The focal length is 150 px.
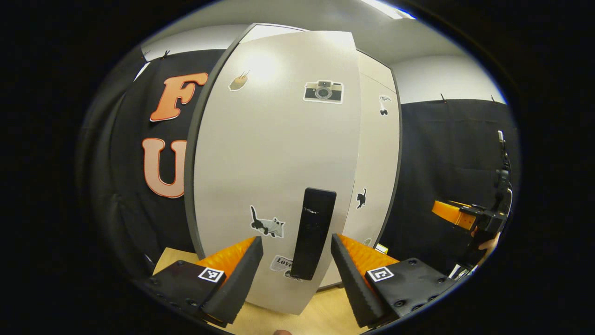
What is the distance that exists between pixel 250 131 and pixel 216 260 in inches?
7.01

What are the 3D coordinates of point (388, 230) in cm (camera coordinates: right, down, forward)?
(70.7, 52.6, 90.5)

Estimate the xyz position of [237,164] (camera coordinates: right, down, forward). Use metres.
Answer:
(-0.084, -0.008, 0.198)

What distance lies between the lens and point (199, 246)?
0.721 feet

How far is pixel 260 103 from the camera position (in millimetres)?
189

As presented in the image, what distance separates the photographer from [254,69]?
7.35 inches

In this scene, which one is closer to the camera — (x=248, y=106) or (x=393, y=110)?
(x=248, y=106)

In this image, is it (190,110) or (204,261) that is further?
(190,110)

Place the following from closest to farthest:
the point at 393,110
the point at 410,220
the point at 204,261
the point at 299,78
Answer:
1. the point at 204,261
2. the point at 299,78
3. the point at 393,110
4. the point at 410,220

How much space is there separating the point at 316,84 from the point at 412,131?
1197mm

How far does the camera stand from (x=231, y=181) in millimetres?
201

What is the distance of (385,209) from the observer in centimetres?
37.0

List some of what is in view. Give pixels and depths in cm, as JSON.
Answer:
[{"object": "shoe cabinet", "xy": [372, 70], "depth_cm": 32.0}]

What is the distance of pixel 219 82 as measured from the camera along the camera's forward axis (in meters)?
0.196

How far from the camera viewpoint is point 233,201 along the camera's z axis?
203 mm

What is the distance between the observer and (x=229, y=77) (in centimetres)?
19.3

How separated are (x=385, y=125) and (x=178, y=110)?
777mm

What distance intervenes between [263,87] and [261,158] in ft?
0.403
